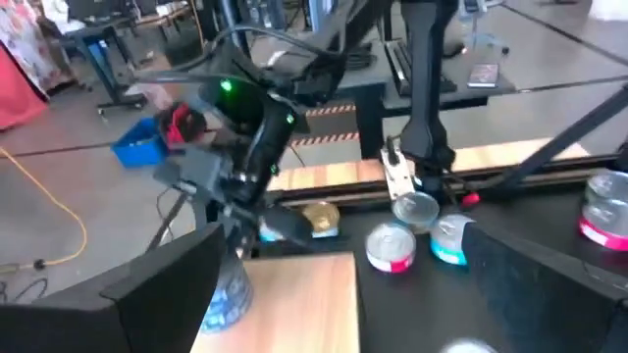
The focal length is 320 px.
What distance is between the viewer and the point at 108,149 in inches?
112.92

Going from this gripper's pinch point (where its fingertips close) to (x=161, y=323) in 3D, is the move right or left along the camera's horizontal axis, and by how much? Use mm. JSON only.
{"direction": "left", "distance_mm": 45}

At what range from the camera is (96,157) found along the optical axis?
109.74 inches

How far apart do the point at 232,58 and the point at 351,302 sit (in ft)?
0.88

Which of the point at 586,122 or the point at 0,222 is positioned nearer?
the point at 586,122

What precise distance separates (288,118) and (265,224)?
116 millimetres

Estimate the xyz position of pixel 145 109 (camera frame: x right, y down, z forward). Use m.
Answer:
(-1.795, -0.740, 3.314)

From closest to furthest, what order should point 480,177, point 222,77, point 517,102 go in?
point 222,77 → point 480,177 → point 517,102

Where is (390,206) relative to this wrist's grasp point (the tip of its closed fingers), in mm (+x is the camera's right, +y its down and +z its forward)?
(133, 33, 513)

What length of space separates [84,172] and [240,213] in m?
2.98

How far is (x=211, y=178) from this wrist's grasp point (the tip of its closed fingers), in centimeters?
19.4

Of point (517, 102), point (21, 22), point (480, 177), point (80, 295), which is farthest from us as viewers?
point (21, 22)

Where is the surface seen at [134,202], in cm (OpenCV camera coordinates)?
(-126.7, 15.8, 220.2)

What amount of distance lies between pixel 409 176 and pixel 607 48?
10.336ft

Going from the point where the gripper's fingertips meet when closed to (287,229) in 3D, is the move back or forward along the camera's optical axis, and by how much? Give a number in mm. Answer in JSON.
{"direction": "forward", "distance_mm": 177}

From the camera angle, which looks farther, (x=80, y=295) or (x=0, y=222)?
(x=0, y=222)

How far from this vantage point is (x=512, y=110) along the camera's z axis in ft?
7.12

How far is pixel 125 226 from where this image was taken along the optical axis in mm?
2034

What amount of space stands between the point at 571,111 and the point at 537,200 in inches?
78.86

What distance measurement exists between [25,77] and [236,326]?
4868 mm

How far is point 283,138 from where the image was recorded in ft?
1.09

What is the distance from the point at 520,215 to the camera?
1.820 ft

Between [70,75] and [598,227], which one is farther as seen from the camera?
[70,75]

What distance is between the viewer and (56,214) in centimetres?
223.8

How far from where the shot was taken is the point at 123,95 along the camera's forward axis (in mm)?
3496

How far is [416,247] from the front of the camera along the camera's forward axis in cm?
54.2

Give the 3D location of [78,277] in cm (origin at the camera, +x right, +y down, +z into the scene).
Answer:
(-133.6, 54.4, 175.9)
